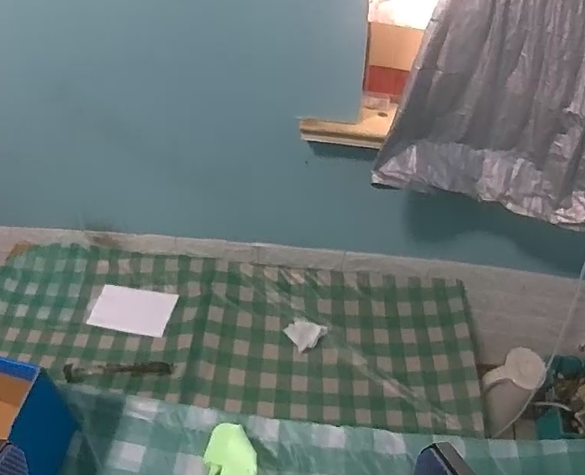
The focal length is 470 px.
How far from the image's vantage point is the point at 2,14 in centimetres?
71.4

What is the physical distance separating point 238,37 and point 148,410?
61.6 centimetres

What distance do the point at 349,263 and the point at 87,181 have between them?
2.054 ft

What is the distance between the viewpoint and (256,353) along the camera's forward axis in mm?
914

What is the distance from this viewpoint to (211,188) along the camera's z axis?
0.98 m

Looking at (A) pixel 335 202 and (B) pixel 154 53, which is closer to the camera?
(B) pixel 154 53

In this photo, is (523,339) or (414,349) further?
(523,339)

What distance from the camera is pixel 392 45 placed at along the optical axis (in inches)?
33.03

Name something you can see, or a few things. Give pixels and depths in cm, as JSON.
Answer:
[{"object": "crumpled tissue", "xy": [306, 334], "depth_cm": 94.3}, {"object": "white paper sheet", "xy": [131, 309], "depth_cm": 98.9}, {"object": "green checked table", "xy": [529, 470], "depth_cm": 42.1}, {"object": "white kettle", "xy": [516, 373], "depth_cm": 103.6}]

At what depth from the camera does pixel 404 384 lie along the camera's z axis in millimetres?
883

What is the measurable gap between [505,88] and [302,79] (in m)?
0.36

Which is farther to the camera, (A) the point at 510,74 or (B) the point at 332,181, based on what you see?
(B) the point at 332,181

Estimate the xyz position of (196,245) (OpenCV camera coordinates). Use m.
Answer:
(-0.223, 0.016, 1.084)

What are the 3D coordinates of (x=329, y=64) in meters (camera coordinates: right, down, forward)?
(0.070, -0.303, 0.782)

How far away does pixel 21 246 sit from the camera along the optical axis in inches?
43.59

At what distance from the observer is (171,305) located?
993 mm

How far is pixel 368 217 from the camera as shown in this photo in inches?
39.25

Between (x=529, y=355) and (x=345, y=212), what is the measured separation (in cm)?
61.0
